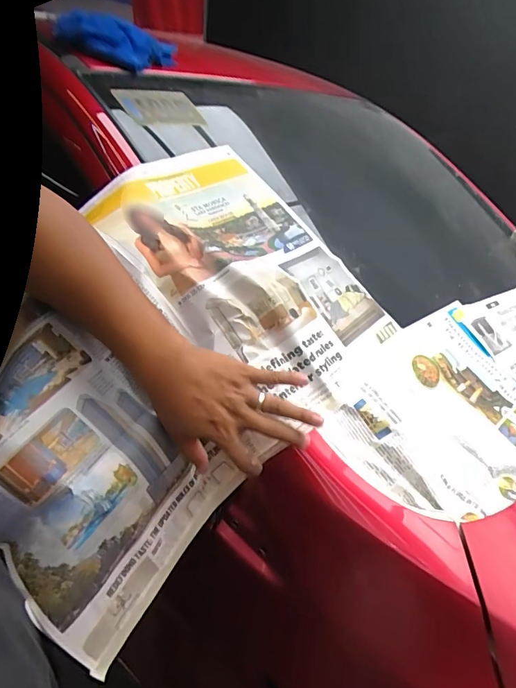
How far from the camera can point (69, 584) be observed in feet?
1.361

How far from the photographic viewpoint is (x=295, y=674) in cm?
53.3

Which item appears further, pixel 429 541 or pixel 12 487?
pixel 429 541

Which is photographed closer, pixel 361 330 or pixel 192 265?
pixel 192 265

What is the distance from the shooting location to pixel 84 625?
423mm

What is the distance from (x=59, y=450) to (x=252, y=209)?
0.444m

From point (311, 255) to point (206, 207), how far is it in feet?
0.572

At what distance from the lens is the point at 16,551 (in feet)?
1.364

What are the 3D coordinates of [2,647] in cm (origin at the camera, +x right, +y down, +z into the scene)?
(-18.6, 22.0, 31.9)

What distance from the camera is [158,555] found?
1.604 feet

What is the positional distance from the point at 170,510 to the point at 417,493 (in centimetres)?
29.1

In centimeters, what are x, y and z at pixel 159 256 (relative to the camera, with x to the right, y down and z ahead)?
(-12.0, -10.8, 53.3)

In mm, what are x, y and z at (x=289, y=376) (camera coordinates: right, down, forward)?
(35, 36, 475)

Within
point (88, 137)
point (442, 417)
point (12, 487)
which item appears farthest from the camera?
point (88, 137)

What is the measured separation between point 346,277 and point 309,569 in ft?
1.333

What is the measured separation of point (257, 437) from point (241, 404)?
0.063m

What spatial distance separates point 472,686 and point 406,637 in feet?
0.221

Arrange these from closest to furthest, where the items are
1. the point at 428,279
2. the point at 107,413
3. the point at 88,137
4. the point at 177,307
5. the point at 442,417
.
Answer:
the point at 107,413 < the point at 177,307 < the point at 442,417 < the point at 88,137 < the point at 428,279

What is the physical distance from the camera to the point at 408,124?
5.244 ft

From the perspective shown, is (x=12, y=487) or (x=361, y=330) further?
(x=361, y=330)

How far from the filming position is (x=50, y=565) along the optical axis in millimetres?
410

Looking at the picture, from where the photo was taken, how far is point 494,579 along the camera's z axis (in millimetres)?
447

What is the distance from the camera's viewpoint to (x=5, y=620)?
336 mm
